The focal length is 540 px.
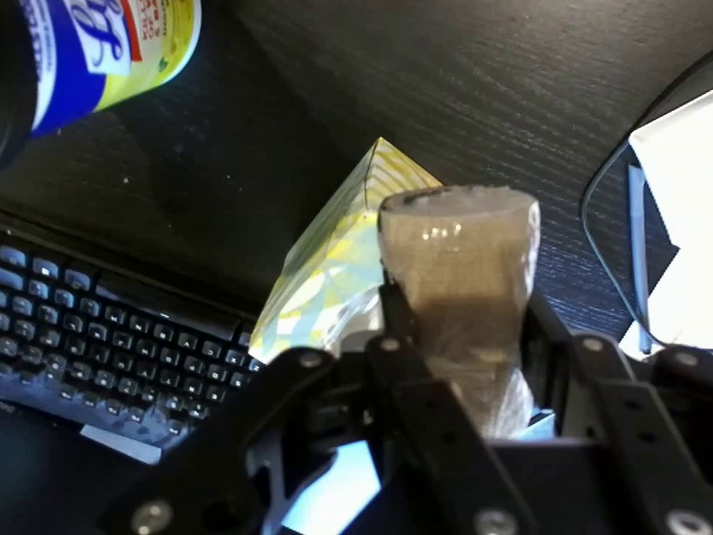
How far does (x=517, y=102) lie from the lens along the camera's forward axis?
1.153 feet

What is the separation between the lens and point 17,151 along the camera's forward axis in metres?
0.15

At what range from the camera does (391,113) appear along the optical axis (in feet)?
1.18

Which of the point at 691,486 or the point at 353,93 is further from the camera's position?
the point at 353,93

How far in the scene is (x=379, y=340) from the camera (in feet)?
0.42

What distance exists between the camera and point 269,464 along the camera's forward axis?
0.10 metres

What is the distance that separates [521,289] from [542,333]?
0.049 feet

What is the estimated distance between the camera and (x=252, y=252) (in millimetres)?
414

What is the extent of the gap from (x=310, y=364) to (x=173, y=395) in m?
0.35

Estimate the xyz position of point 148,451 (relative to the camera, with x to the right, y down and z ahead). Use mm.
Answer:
(-176, 155, 463)

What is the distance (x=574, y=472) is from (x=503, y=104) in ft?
0.99

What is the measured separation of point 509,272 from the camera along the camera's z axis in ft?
0.50

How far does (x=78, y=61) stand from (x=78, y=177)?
22.1cm

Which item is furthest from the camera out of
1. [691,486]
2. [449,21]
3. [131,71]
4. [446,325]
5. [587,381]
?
[449,21]

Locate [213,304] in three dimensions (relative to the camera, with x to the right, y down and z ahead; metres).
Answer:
(-0.108, 0.028, 0.414)

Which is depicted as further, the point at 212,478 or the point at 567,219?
the point at 567,219

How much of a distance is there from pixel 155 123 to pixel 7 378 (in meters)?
0.23

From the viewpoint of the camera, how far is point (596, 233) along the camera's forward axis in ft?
1.28

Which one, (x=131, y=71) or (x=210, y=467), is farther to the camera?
(x=131, y=71)

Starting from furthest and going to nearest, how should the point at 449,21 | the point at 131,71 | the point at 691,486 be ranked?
1. the point at 449,21
2. the point at 131,71
3. the point at 691,486

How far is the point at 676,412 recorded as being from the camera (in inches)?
4.48

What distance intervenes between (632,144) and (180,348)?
35.2 cm

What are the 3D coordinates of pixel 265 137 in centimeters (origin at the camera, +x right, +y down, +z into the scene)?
(-6.2, -8.9, 37.5)
